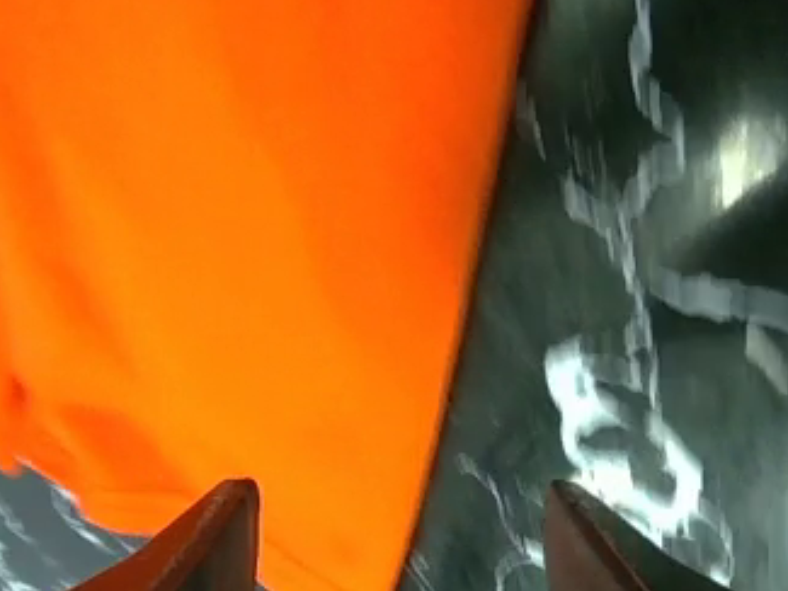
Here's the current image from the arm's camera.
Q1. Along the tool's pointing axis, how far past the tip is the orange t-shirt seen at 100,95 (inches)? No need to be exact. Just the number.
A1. 3

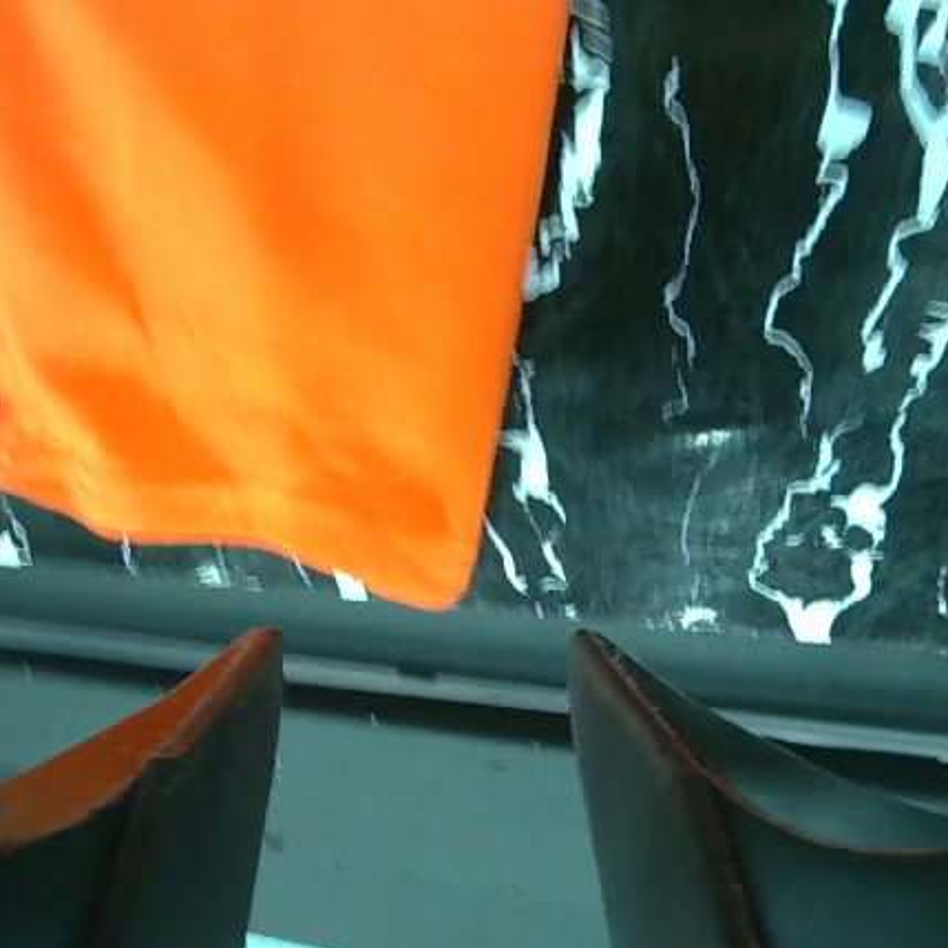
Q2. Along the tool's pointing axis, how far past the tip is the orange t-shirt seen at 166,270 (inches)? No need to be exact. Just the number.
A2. 3

